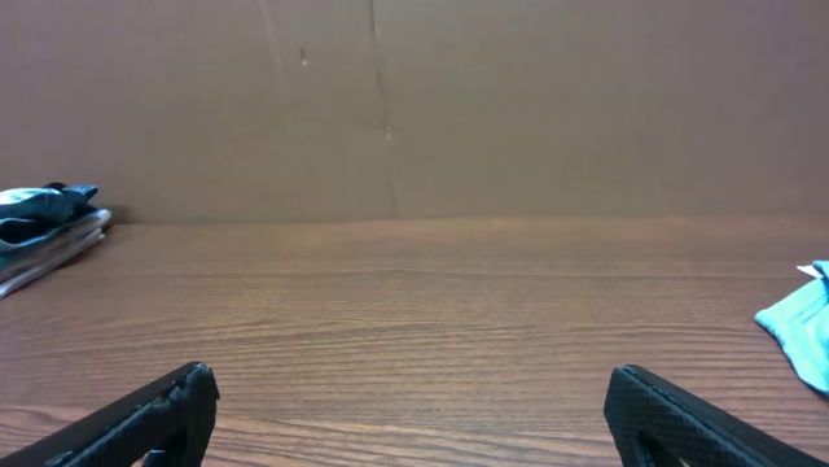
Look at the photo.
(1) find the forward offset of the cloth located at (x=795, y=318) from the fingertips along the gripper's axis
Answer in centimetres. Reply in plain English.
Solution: Along where the gripper points, the separation between its tips and the cloth located at (x=795, y=318) is 22.4 cm.
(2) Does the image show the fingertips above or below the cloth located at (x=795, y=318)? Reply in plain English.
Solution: In the image, the fingertips are below the cloth located at (x=795, y=318).
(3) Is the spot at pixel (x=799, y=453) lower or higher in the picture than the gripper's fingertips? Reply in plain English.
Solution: The spot at pixel (x=799, y=453) is lower in the picture.
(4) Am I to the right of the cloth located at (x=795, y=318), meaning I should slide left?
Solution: nope
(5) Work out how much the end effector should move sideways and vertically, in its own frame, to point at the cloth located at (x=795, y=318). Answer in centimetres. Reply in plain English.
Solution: The in-plane displacement from the gripper axis to the cloth located at (x=795, y=318) amounts to 32.8 cm to the right and 14.4 cm down.
